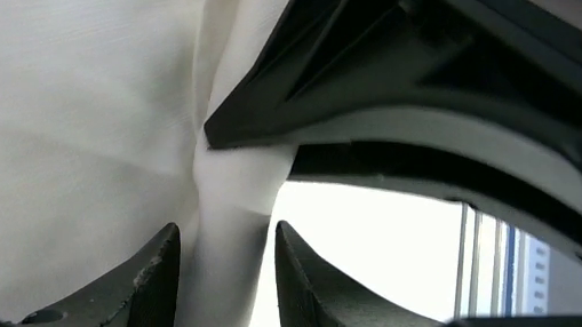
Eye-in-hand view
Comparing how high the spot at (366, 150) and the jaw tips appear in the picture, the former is higher.
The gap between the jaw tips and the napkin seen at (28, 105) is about 7.2 centimeters.
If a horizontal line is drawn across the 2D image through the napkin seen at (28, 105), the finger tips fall below it.
